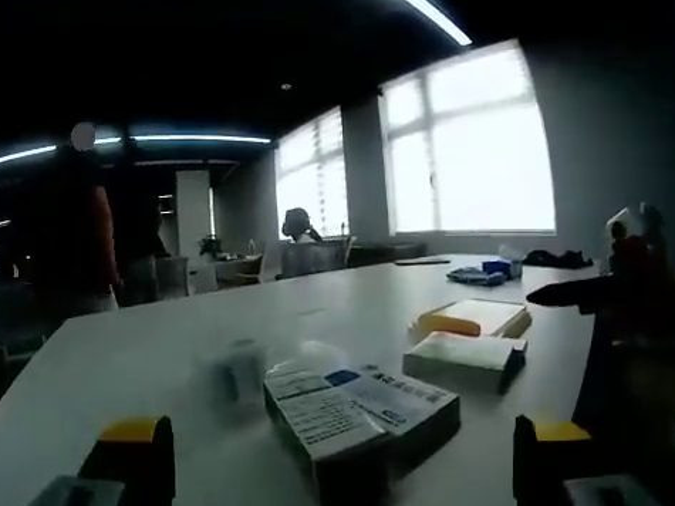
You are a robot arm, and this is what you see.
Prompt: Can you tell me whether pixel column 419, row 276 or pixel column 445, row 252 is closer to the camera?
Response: pixel column 419, row 276

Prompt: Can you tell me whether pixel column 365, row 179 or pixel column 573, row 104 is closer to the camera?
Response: pixel column 573, row 104

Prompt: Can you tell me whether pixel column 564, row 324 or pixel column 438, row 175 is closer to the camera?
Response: pixel column 564, row 324

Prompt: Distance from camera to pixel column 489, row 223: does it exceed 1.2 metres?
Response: yes

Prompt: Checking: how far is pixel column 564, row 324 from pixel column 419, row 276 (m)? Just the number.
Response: 0.71

